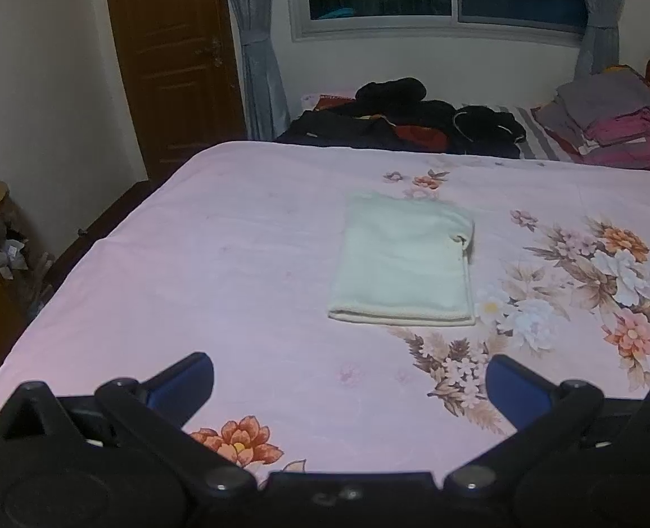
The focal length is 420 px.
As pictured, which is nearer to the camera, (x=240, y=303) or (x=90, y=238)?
(x=240, y=303)

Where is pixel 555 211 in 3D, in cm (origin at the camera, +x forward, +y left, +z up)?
(68.8, -42.6, 9.8)

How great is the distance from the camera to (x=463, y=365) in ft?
1.49

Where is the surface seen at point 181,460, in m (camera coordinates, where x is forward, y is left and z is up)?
(0.066, 0.026, -0.035)

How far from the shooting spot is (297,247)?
2.182ft

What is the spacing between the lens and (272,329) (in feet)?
1.73

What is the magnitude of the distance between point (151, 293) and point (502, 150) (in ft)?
4.55

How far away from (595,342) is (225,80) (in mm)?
2349

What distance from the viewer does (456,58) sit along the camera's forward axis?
2008 mm

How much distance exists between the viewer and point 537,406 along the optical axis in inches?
3.81

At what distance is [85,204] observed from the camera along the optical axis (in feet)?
7.58

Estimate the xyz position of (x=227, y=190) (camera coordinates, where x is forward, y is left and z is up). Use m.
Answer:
(0.824, 0.199, 0.148)

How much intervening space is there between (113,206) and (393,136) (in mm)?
1965

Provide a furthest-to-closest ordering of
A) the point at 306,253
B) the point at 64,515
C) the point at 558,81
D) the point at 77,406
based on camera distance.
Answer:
the point at 558,81, the point at 306,253, the point at 77,406, the point at 64,515

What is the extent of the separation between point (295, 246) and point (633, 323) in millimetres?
525

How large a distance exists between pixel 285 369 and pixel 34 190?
2.20m

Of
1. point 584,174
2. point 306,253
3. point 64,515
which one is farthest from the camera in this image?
point 584,174

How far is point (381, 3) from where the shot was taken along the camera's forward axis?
6.421 feet

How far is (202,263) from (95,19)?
2539 millimetres

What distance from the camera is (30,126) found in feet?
5.92

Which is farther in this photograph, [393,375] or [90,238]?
[90,238]

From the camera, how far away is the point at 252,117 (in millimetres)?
2236
